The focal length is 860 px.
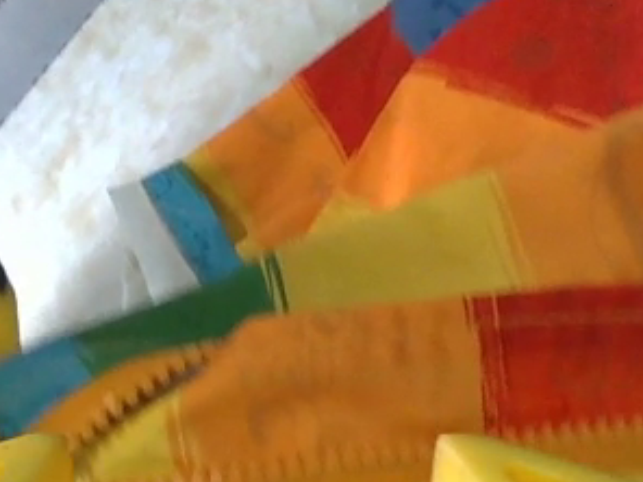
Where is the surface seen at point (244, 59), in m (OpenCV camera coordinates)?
(-0.044, -0.104, 0.483)

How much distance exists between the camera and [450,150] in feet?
1.02

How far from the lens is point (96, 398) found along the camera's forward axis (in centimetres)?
16.1

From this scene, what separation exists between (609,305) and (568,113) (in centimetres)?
14.2

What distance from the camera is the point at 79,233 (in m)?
0.50

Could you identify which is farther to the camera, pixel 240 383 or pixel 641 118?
pixel 641 118

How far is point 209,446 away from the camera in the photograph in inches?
6.05

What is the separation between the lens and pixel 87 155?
1.759 feet

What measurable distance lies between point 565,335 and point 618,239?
61mm

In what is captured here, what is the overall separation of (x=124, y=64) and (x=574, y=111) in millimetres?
361

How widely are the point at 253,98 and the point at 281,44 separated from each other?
36 mm

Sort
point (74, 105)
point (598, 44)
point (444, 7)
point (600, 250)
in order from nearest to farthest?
point (600, 250), point (598, 44), point (444, 7), point (74, 105)

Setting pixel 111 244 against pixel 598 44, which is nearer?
pixel 598 44

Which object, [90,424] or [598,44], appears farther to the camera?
[598,44]

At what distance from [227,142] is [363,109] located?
0.07 m

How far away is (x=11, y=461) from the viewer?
8.2cm

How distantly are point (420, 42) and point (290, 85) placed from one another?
0.229 ft

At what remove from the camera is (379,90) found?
0.39 metres

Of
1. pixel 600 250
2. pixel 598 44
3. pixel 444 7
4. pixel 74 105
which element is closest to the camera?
pixel 600 250

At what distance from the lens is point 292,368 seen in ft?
0.52

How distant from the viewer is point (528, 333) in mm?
162

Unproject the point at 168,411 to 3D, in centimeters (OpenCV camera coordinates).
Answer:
(-2.8, 3.0, 15.5)

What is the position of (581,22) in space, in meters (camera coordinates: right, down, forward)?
(0.090, -0.076, 0.298)
